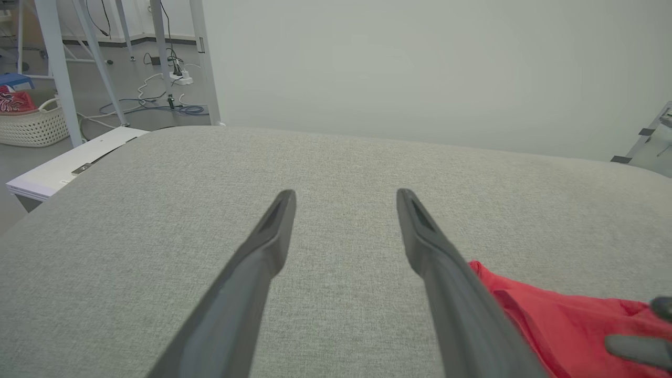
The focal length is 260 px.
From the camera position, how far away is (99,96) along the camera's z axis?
56.21 inches

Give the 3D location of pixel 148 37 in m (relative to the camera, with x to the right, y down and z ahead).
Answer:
(-1.884, -1.445, 2.491)

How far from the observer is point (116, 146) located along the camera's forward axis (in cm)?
70.1

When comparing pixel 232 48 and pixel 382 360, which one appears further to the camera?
pixel 232 48

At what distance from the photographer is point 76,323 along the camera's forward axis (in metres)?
0.172

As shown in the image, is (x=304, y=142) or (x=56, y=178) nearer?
(x=304, y=142)

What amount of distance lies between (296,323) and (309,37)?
579mm

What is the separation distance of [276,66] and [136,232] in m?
0.501

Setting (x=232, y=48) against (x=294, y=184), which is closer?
(x=294, y=184)

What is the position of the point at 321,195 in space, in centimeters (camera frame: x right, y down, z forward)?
(-1.7, 1.8, 30.2)

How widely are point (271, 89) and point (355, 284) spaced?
57.2 cm

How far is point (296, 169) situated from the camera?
1.126 ft

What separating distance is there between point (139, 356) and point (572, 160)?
0.687 metres

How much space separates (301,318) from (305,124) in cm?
57.7

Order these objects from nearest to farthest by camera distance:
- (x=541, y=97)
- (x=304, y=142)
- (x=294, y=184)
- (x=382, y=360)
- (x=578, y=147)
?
1. (x=382, y=360)
2. (x=294, y=184)
3. (x=304, y=142)
4. (x=541, y=97)
5. (x=578, y=147)

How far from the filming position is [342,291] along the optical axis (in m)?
0.211

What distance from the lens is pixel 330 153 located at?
0.387 metres

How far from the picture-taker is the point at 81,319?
0.573ft

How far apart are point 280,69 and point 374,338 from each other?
1.983 ft

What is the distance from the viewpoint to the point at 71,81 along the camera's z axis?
1615mm

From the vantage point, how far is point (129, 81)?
1.662 m

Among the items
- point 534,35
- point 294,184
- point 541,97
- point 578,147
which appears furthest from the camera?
point 578,147

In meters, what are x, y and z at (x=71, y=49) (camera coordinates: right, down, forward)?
(-2.244, -1.116, 2.034)
